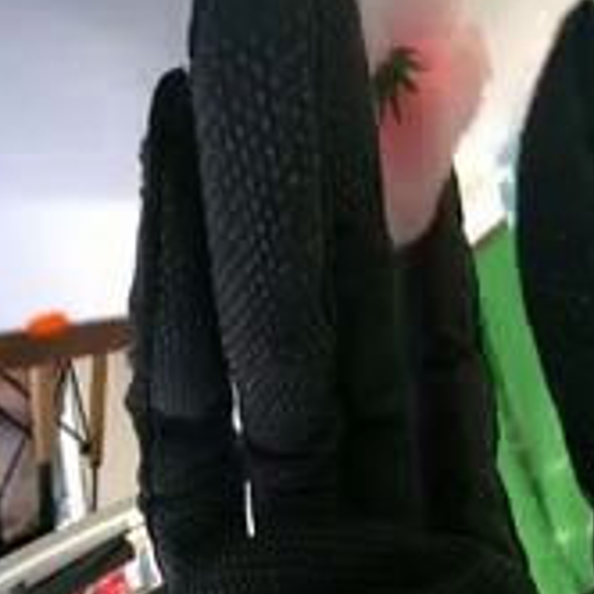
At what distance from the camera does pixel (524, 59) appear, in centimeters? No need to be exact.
16 centimeters from the camera.
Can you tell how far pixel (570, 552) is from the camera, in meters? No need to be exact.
The camera is 1.06 meters from pixel (570, 552).
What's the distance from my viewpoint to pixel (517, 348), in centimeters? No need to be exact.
I'd estimate 116 centimeters.
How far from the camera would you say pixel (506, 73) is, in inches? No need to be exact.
About 6 inches.
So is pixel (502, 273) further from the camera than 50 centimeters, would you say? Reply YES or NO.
YES
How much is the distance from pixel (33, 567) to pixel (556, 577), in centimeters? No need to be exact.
It's about 125 centimeters.
